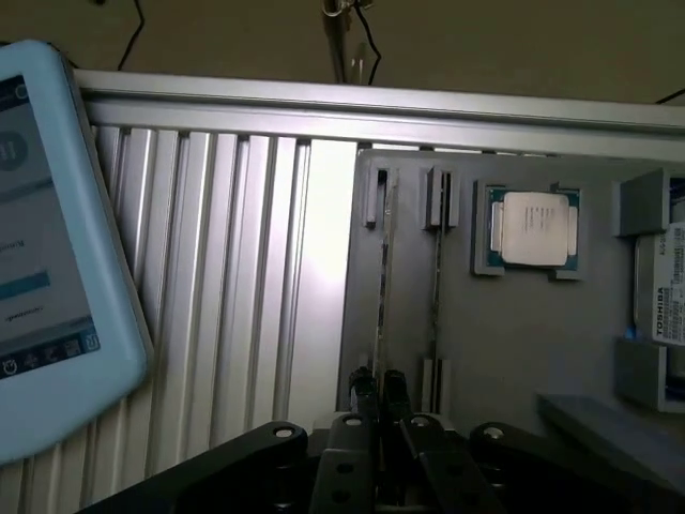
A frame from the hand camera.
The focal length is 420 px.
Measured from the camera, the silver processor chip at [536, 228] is 24.2 cm away.
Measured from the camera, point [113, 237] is 23.9 cm away.
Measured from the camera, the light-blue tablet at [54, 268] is 23.5 cm away.
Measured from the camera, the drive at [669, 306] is 21.5 cm away.
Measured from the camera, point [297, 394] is 26.2 cm away.
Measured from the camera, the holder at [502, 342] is 25.2 cm away.
